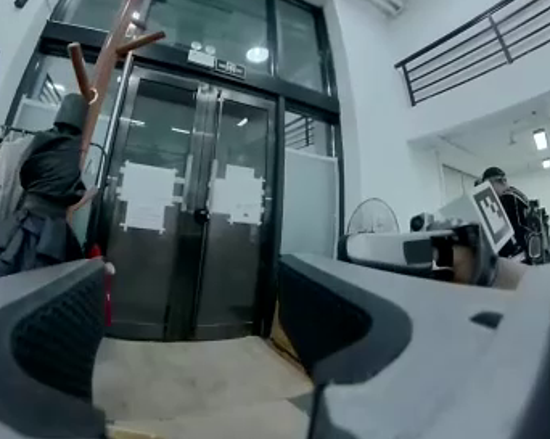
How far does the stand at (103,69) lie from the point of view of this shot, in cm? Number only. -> 26
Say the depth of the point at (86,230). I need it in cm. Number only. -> 123
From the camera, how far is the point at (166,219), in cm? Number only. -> 187
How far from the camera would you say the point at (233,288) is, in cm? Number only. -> 227
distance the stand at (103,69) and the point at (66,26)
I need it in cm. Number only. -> 222
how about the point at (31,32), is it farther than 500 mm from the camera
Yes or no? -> yes
